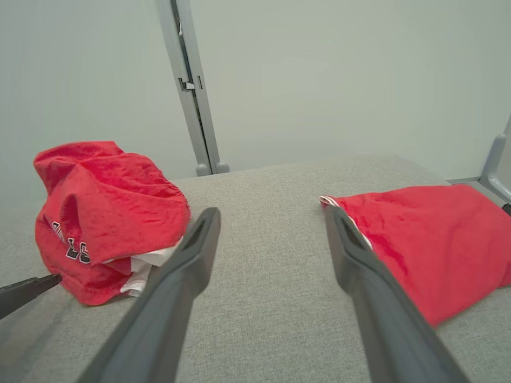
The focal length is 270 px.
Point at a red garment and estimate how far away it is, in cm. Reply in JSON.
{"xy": [113, 216], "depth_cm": 26.7}
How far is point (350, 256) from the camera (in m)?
0.08
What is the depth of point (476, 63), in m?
0.74
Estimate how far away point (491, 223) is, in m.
0.30
